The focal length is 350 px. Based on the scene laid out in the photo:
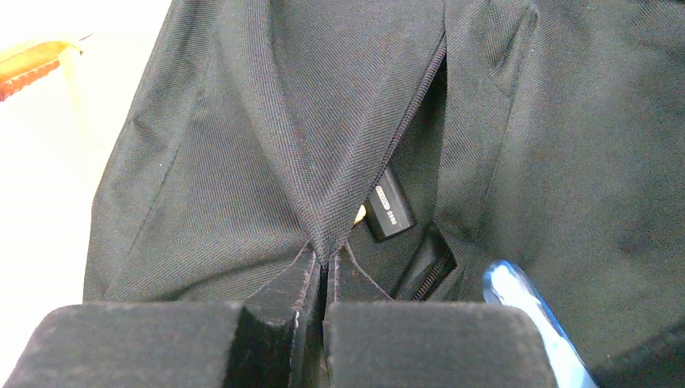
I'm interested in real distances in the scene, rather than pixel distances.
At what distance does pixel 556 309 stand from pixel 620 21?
181 millimetres

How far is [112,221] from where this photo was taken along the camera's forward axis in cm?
19.6

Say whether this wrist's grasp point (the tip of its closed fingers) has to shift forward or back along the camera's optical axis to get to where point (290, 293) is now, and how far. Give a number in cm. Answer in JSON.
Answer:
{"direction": "back", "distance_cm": 6.5}

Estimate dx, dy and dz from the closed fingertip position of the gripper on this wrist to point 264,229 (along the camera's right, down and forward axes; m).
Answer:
(-0.034, -0.003, 0.027)

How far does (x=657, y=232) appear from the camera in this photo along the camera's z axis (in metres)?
0.205

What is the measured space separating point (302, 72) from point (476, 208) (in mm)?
119

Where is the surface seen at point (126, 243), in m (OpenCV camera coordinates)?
(-0.120, 0.025, 0.189)

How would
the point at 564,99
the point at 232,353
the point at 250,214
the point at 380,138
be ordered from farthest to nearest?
the point at 564,99
the point at 250,214
the point at 380,138
the point at 232,353

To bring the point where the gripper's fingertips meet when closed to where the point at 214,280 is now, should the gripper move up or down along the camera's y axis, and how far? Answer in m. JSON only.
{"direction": "down", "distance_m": 0.023}

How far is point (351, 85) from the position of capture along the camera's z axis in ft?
0.560

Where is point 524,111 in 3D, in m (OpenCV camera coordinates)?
(0.100, -0.048, 0.194)

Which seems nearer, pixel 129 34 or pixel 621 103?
pixel 621 103

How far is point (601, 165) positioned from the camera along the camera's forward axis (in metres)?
0.206

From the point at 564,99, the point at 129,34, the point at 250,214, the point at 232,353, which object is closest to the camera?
the point at 232,353

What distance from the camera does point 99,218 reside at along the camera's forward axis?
0.650ft

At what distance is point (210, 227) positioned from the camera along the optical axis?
7.10 inches

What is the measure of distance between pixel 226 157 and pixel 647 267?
0.828ft

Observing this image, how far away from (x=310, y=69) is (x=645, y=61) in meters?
0.203

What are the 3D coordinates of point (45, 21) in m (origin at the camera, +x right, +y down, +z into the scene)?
(-0.298, -0.175, 0.343)

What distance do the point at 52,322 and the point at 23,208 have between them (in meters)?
0.417

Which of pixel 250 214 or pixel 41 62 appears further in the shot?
pixel 41 62

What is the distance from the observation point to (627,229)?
0.206 m

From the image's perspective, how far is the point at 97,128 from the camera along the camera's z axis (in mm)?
339

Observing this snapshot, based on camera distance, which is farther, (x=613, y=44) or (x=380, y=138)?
(x=613, y=44)

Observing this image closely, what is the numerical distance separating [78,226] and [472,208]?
0.348 m

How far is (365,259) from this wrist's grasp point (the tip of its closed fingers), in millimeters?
54

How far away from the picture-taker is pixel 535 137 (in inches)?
7.71
